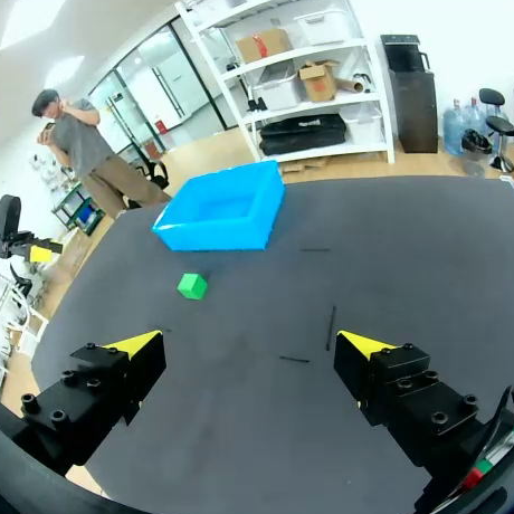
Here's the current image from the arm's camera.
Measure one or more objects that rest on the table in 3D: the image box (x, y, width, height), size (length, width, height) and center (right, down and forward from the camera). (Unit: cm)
- green cube: [178, 274, 30, 27], [3.6, 3.3, 2.7], [-10.2, 5.0, 37.0] cm

